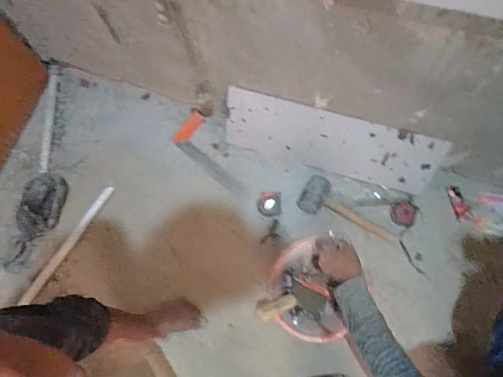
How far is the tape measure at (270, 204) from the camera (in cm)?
110.6
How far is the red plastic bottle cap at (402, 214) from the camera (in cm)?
106.9
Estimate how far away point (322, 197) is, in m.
1.033
